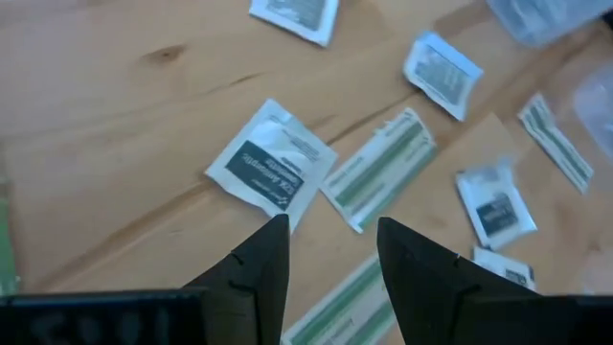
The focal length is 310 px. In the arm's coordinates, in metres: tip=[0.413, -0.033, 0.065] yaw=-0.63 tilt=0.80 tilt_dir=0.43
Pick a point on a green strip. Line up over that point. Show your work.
Green strip: pixel (393, 152)
Spot straight below the gripper: (283, 243)
Gap right in the image ≈ 0.068 m
Gap up in the image ≈ 0.058 m
Image right, in the arm's axes = (cos(yaw), sin(yaw)) = (cos(-0.63), sin(-0.63)) = (0.808, -0.589)
Image up, in the arm's axes = (-sin(yaw), cos(yaw)) = (0.589, 0.808)
Move = gap right × image right + gap up × image up = 0.068 × (0.808, -0.589) + 0.058 × (0.589, 0.808) = (0.089, 0.007) m
Goal = tip + move = (0.413, -0.033) + (0.089, 0.007) = (0.502, -0.026) m
Distance to move = √(0.089² + 0.007²) = 0.089 m
Lined up to begin with (within 0.02 m)? 0.089 ≥ 0.02, so no
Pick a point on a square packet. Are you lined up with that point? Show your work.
Square packet: pixel (496, 209)
Spot straight below the gripper: (283, 243)
Gap right in the image ≈ 0.151 m
Gap up in the image ≈ 0.029 m
Image right, in the arm's axes = (cos(yaw), sin(yaw)) = (cos(-0.63), sin(-0.63)) = (0.808, -0.589)
Image up, in the arm's axes = (-sin(yaw), cos(yaw)) = (0.589, 0.808)
Move = gap right × image right + gap up × image up = 0.151 × (0.808, -0.589) + 0.029 × (0.589, 0.808) = (0.139, -0.066) m
Goal = tip + move = (0.413, -0.033) + (0.139, -0.066) = (0.552, -0.099) m
Distance to move = √(0.139² + (-0.066)²) = 0.154 m
Lined up (within 0.02 m)? 0.154 ≥ 0.02, so no
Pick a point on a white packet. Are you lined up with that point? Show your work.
White packet: pixel (271, 167)
Spot straight below the gripper: (283, 243)
Gap right in the image ≈ -0.008 m
Gap up in the image ≈ 0.039 m
Image right, in the arm's axes = (cos(yaw), sin(yaw)) = (cos(-0.63), sin(-0.63)) = (0.808, -0.589)
Image up, in the arm's axes = (-sin(yaw), cos(yaw)) = (0.589, 0.808)
Move = gap right × image right + gap up × image up = -0.008 × (0.808, -0.589) + 0.039 × (0.589, 0.808) = (0.017, 0.036) m
Goal = tip + move = (0.413, -0.033) + (0.017, 0.036) = (0.430, 0.003) m
Distance to move = √(0.017² + 0.036²) = 0.040 m
Lined up (within 0.02 m)? 0.040 ≥ 0.02, so no
